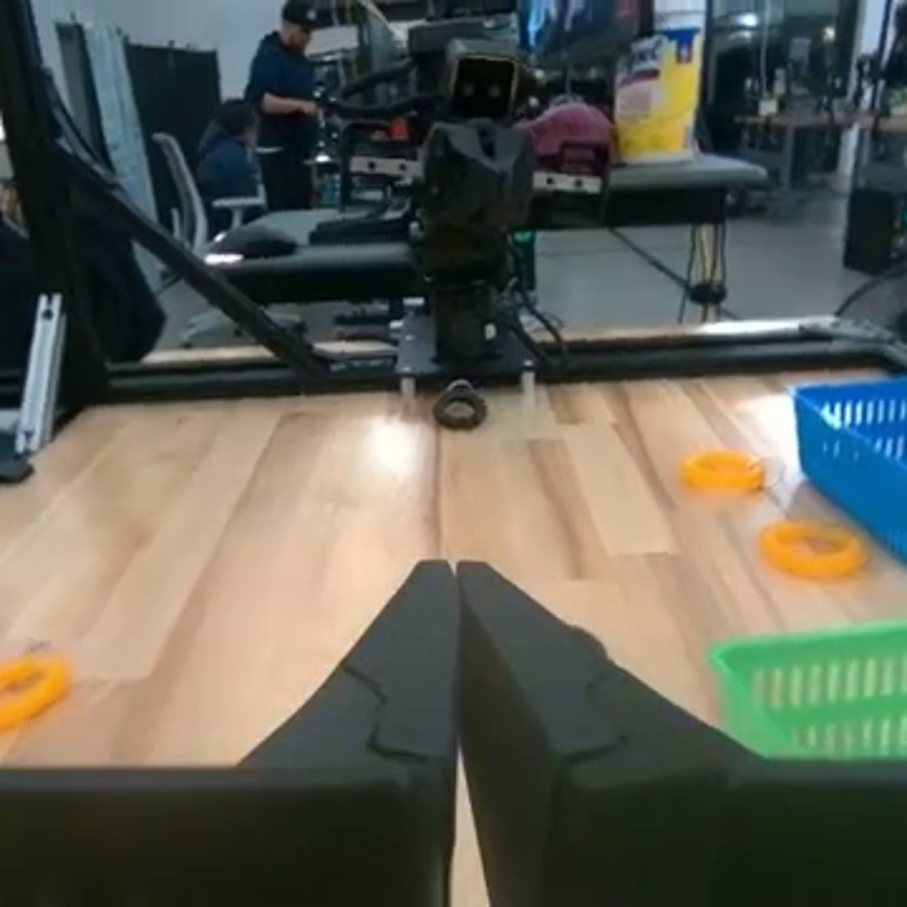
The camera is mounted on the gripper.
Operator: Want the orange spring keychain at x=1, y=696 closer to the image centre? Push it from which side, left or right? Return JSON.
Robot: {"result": "left"}
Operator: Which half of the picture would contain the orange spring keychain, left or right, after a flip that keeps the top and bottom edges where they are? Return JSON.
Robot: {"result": "right"}
